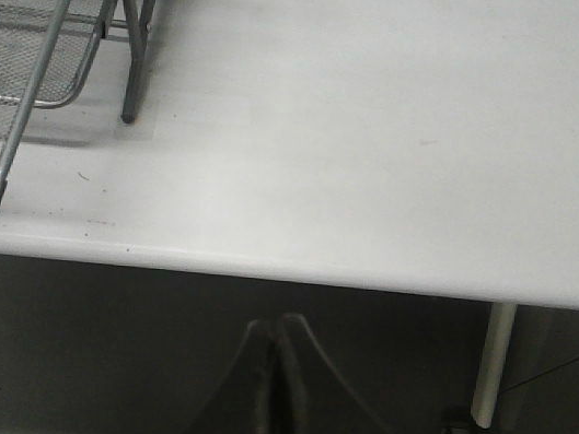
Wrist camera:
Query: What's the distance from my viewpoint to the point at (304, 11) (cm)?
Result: 50.7
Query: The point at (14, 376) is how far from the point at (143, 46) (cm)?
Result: 83.3
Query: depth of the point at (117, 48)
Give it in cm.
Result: 46.4
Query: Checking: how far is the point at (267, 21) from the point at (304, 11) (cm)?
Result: 3.8
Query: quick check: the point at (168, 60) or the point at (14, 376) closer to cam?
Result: point at (168, 60)
